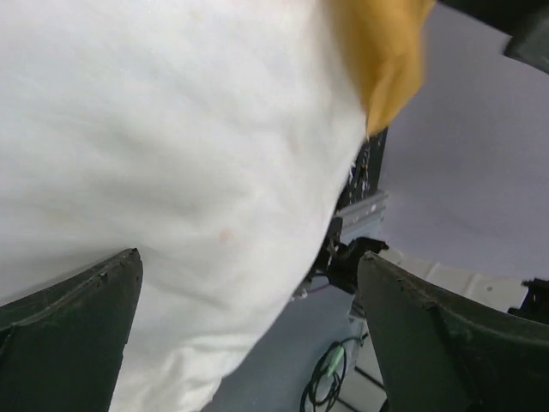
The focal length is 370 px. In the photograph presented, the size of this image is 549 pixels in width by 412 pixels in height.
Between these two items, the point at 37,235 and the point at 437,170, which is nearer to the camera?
the point at 37,235

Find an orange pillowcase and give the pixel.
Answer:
[382,51]

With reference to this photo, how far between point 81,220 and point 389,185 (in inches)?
32.04

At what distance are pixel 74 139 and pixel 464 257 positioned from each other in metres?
0.83

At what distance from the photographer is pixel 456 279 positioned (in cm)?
49.4

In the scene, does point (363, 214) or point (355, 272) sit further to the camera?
point (363, 214)

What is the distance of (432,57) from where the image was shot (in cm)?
74.2

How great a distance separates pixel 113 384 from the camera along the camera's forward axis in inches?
4.61

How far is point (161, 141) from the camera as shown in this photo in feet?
0.48

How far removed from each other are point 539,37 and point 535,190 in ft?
2.19

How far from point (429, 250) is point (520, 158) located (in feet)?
0.86

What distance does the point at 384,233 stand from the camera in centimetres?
91.7

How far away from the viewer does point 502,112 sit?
0.69 metres

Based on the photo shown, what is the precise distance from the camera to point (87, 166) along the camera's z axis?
0.425 feet

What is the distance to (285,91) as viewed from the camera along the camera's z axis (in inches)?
7.43

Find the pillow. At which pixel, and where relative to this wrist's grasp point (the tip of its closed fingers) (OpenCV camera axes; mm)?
(111,146), offset (-49, -41, -15)

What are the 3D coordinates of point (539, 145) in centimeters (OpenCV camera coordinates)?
(45.8, -10.5, 66.3)

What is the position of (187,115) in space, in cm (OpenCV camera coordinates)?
(-3.6, -3.7, 15.2)

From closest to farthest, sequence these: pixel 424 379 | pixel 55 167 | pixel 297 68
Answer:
pixel 424 379 → pixel 55 167 → pixel 297 68
